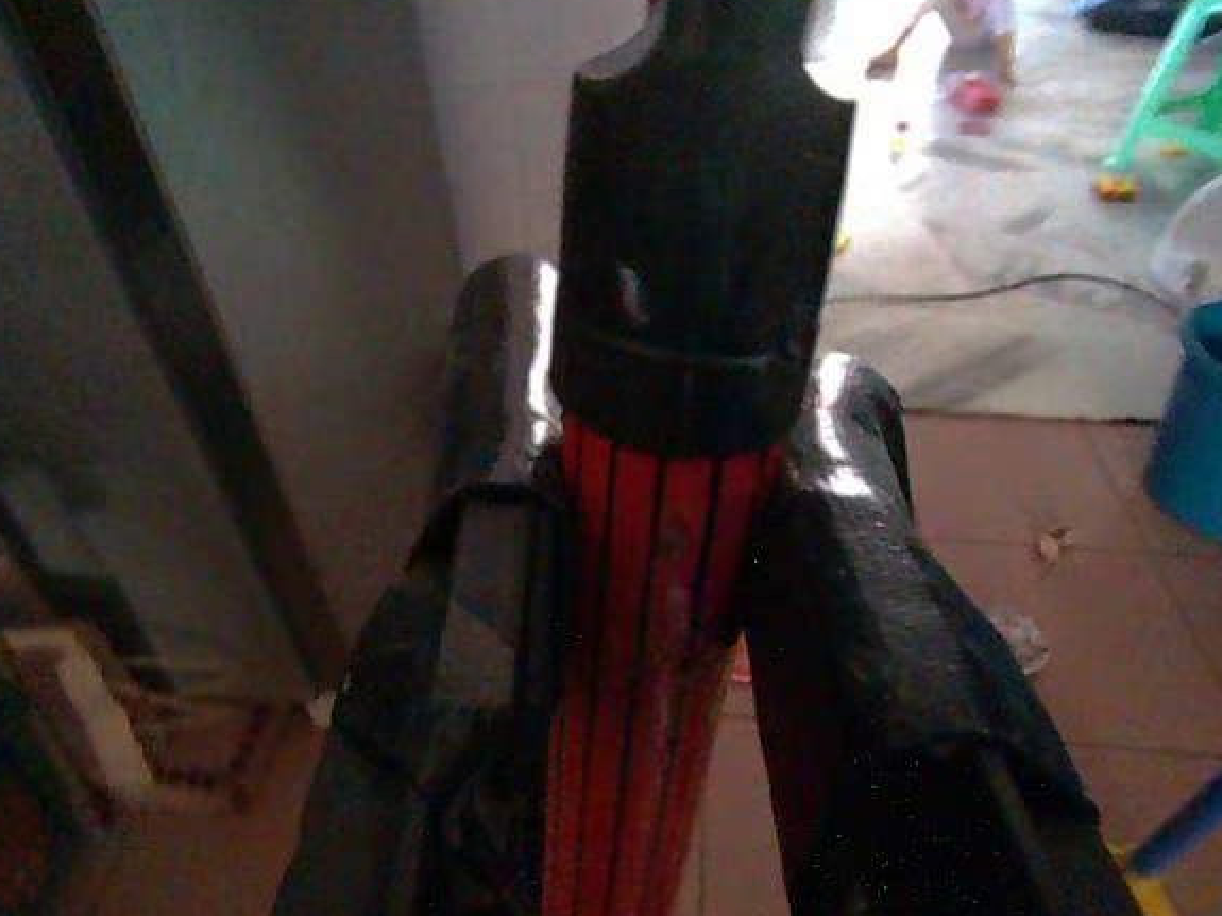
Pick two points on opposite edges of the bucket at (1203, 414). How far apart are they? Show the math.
True span ≈ 29.0 cm
Opposite edges: (1203, 307), (1203, 532)
Apparent span = 532 - 307 = 225 px
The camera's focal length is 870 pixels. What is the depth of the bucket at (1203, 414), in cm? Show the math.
Distance = focal length × true span / apparent span = 870 × 29.0 / 225 = 112.1 cm
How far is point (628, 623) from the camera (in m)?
0.081
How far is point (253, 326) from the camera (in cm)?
64.6
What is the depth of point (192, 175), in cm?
56.4
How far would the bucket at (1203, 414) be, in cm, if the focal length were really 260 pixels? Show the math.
Distance = focal length × true span / apparent span = 260 × 29.0 / 225 = 33.5 cm
